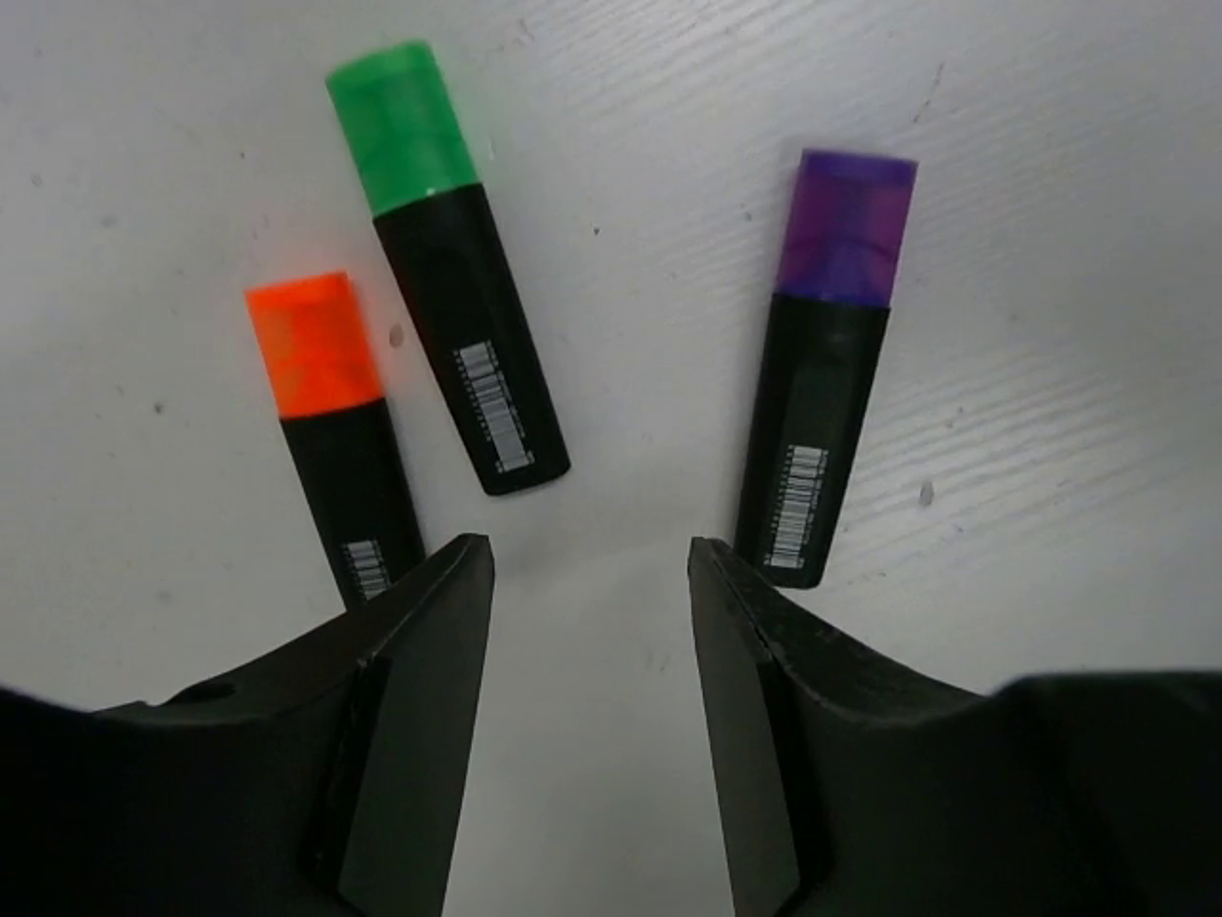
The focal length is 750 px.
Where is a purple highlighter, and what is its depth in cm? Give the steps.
Location: (829, 365)
Edge pixels: (762, 359), (872, 379)
Span in pixels = sqrt((872 - 762)**2 + (379 - 359)**2) = 112 px
Actual span ~ 2.6 cm
Distance = focal length * actual span / span in pixels = 750 * 2.6 / 112 = 17.4 cm
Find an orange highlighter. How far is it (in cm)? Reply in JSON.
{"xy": [335, 430], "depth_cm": 18.5}
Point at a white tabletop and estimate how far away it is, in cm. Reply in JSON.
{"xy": [632, 115], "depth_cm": 17.5}
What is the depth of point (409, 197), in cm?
16.9
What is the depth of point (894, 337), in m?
0.185
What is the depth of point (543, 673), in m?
0.216
